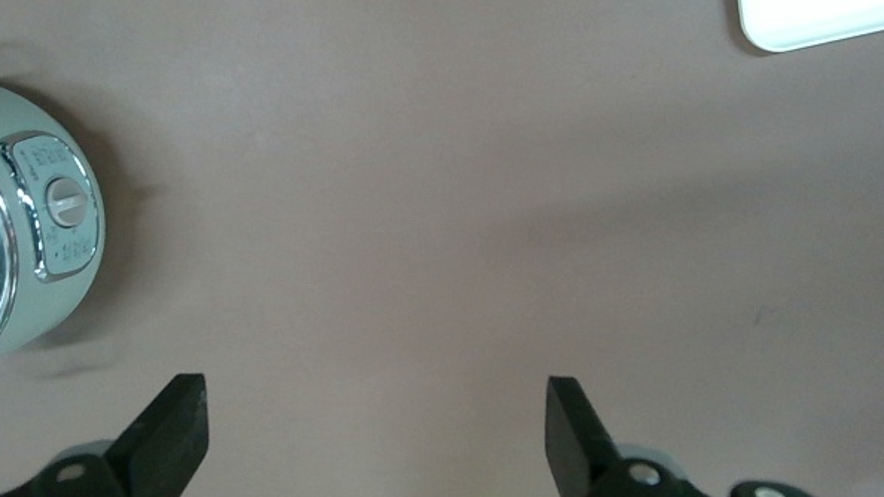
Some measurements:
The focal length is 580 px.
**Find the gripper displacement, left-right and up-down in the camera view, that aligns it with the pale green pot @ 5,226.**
Slide 11.2 inches left and 0.5 inches up.

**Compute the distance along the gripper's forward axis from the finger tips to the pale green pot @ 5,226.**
About 9.8 inches along the axis.

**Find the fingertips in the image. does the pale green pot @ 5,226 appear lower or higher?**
In the image, the pale green pot @ 5,226 appears higher than the fingertips.

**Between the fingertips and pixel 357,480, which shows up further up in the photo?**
The fingertips are further up in the photo.

